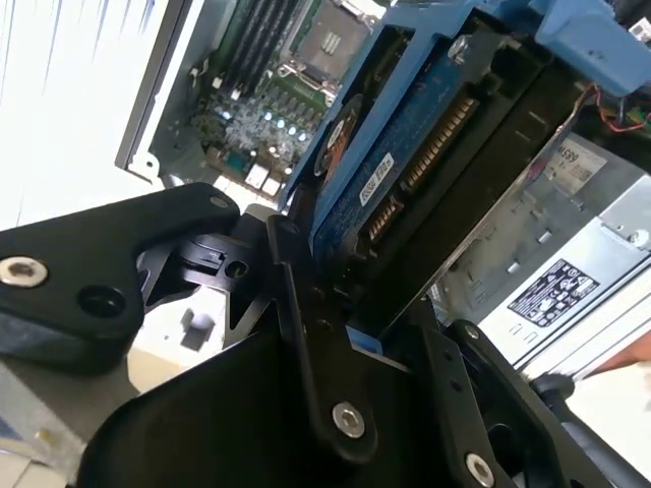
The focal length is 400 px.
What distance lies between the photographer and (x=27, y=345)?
5.8 centimetres

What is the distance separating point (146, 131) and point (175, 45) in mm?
64

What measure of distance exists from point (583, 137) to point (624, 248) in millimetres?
128

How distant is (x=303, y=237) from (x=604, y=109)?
0.363 metres

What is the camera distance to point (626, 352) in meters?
0.727

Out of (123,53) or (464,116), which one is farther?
(123,53)

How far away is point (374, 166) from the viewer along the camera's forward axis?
0.109 m

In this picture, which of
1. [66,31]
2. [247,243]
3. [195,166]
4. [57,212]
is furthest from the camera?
[57,212]

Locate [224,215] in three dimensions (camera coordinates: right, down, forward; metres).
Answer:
(-0.026, -0.008, 0.100)

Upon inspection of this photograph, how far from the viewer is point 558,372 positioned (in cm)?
65.3

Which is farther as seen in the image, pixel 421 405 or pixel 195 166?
pixel 195 166

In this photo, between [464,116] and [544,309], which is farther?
[544,309]

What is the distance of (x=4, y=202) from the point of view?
51.3cm

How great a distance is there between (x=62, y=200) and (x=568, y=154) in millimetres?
583

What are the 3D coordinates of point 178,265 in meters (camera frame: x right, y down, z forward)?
(-0.036, 0.005, 0.099)

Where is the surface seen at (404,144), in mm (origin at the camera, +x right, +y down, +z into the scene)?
(19, -25, 99)

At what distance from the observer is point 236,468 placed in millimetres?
57

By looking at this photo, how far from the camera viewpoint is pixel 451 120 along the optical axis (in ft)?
0.284

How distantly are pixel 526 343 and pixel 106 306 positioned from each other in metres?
0.404

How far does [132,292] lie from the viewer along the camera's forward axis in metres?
0.068

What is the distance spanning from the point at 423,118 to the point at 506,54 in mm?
22

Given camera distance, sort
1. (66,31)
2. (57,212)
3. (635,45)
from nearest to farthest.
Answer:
1. (635,45)
2. (66,31)
3. (57,212)

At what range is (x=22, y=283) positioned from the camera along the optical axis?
0.197 feet
